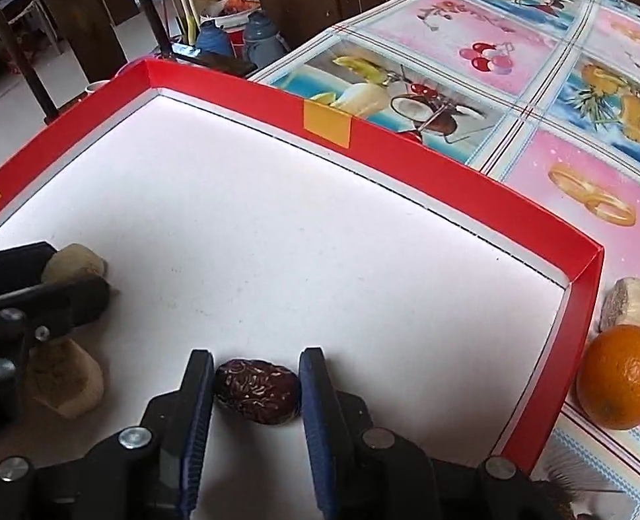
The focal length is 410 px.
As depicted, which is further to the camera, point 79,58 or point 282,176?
point 79,58

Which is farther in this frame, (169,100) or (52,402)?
(169,100)

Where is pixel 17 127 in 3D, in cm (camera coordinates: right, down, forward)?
(-180.3, -83.1, 187.5)

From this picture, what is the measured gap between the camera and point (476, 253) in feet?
0.496

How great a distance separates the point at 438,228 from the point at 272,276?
0.226ft

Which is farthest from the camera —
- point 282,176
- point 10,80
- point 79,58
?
point 10,80

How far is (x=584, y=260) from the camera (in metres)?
0.125

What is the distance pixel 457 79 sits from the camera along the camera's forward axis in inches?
9.09

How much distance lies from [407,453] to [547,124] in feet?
0.689

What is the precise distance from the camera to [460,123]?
20.6cm

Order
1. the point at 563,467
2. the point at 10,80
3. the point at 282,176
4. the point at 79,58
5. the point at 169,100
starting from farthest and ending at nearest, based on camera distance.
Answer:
the point at 10,80 → the point at 79,58 → the point at 169,100 → the point at 282,176 → the point at 563,467

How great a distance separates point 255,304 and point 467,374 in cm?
7.8

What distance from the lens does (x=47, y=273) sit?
5.50 inches

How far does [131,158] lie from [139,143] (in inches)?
0.50

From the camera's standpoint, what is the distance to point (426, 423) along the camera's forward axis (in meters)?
0.118

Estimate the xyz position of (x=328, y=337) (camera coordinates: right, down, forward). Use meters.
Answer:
(0.003, 0.026, 0.136)

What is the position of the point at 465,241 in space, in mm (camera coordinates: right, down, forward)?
(58, -7, 155)

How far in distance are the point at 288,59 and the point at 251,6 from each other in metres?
1.553

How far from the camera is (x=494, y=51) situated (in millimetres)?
252

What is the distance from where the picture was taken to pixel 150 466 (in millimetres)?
66

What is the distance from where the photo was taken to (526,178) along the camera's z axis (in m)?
0.180

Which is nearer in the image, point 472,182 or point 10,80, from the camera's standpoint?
point 472,182

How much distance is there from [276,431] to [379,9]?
12.40 inches
